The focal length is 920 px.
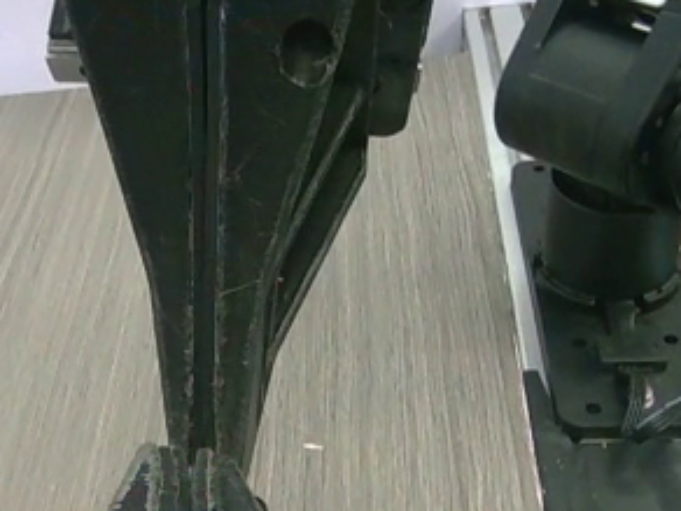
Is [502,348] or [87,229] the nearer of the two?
[502,348]

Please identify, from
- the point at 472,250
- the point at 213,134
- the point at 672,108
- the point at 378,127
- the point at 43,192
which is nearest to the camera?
the point at 213,134

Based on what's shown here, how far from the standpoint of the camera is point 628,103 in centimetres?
36.6

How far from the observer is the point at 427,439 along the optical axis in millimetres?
411

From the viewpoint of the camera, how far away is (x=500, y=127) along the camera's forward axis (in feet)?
1.344

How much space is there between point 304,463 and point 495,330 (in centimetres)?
12.1

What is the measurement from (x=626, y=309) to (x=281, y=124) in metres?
0.343

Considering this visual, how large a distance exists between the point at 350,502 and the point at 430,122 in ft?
0.974

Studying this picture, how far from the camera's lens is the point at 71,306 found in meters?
0.497

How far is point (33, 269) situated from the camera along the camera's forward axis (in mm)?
526

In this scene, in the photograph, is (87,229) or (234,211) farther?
(87,229)

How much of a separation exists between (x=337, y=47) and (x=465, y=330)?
34.4 centimetres

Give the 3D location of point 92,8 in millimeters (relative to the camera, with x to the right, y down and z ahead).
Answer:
(-35, -35, 129)

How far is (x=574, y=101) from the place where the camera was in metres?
0.380

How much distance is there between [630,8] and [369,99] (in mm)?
226

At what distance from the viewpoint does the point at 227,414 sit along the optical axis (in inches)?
6.11

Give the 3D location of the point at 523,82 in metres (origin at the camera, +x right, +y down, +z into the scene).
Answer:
(0.072, -0.069, 0.394)

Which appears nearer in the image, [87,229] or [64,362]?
[64,362]

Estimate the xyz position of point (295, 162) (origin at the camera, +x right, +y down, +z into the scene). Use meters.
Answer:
(-0.007, -0.014, 0.138)

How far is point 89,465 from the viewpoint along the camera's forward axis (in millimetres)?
409

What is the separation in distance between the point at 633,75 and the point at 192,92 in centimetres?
26.7

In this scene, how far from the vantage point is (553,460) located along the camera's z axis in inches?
15.65

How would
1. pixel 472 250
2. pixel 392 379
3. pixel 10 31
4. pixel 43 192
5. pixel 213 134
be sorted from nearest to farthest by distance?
pixel 213 134 < pixel 392 379 < pixel 472 250 < pixel 43 192 < pixel 10 31
